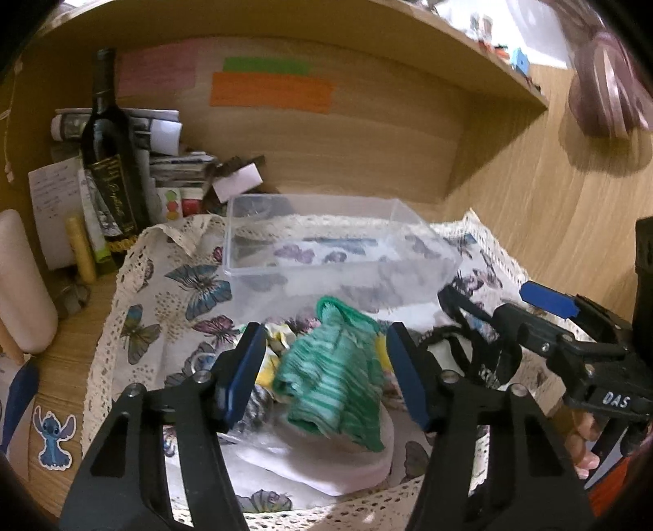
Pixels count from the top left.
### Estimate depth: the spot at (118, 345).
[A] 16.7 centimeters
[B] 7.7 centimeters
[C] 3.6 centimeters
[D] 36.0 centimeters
[A] 16.7 centimeters

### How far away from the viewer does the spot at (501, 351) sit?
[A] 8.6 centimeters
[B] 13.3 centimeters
[B] 13.3 centimeters

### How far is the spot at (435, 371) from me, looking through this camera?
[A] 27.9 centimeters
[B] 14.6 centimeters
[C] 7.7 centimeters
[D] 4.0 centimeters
[C] 7.7 centimeters

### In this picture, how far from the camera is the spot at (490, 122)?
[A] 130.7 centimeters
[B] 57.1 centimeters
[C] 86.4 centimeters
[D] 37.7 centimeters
[D] 37.7 centimeters

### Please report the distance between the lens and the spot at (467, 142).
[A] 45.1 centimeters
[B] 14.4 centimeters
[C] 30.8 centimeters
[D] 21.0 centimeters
[A] 45.1 centimeters

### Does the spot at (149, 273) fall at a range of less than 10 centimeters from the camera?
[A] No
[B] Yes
[A] No

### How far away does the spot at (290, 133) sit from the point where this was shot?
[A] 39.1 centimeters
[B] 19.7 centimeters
[A] 39.1 centimeters

